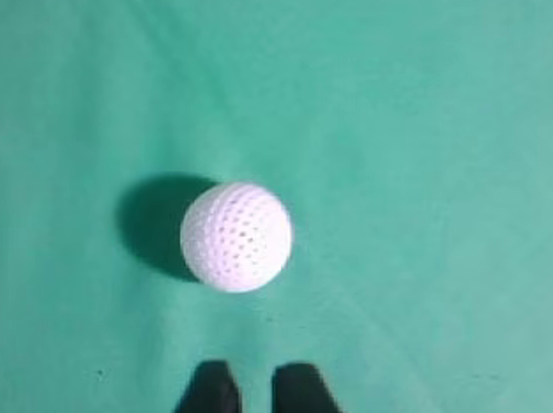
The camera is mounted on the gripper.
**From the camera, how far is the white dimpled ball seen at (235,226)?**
It's roughly 30.5 centimeters from the lens.

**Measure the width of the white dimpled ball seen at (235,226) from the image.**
Roughly 4.0 centimeters.

